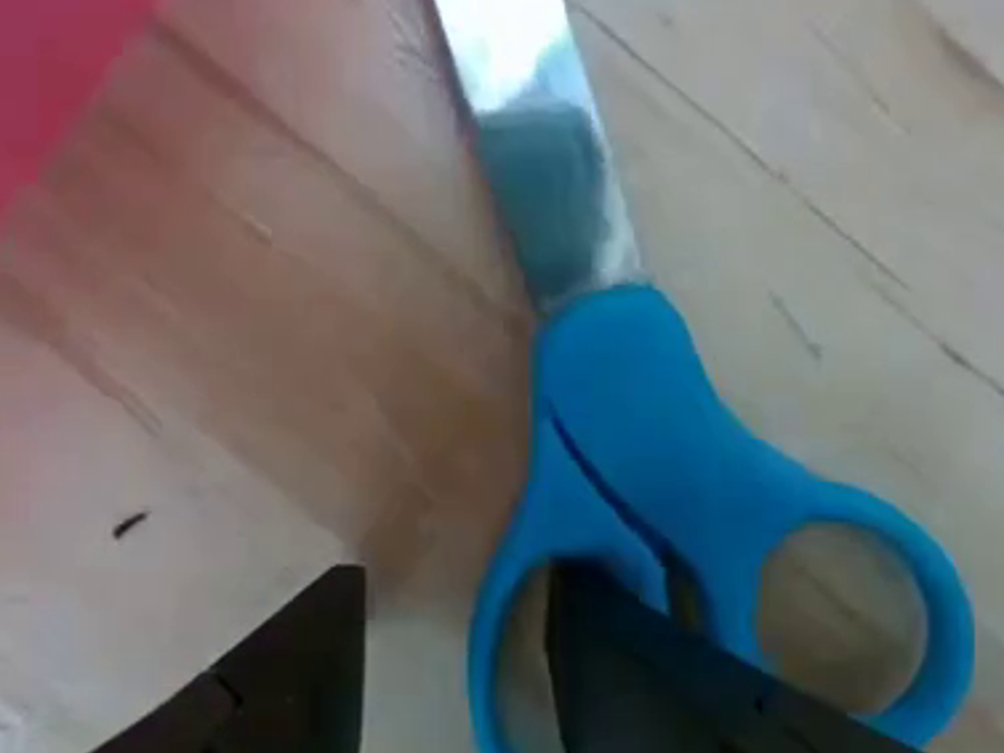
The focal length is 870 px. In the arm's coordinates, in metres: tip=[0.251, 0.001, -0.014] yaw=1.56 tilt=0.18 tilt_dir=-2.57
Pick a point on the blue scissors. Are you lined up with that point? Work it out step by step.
Blue scissors: pixel (672, 546)
Where the gripper would land: (462, 600)
Error right in the image ≈ 0.024 m
Error up in the image ≈ 0.009 m
Image right, in the arm's axes = (cos(yaw), sin(yaw)) = (cos(1.56), sin(1.56)) = (0.011, 1.000)
Image up, in the arm's axes = (-sin(yaw), cos(yaw)) = (-1.000, 0.011)
Move = error right × image right + error up × image up = 0.024 × (0.011, 1.000) + 0.009 × (-1.000, 0.011) = (-0.009, 0.024) m
Target = tip + move = (0.251, 0.001) + (-0.009, 0.024) = (0.242, 0.025) m
Distance to move = √((-0.009)² + 0.024²) = 0.026 m
Lined up (within 0.02 m)? 0.026 ≥ 0.02, so no
